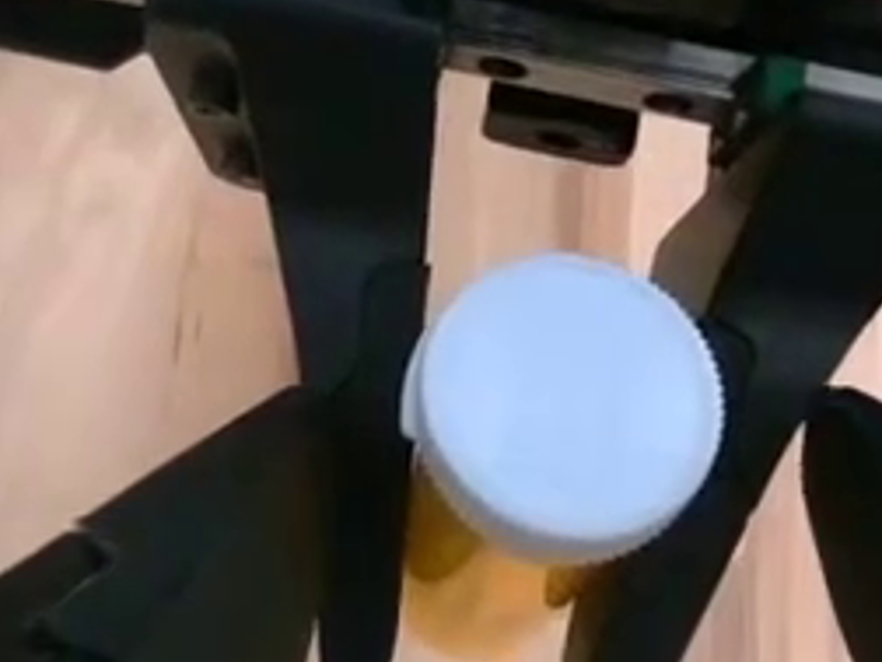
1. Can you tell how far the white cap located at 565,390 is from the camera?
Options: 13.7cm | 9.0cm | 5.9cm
9.0cm
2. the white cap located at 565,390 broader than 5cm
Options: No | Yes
No
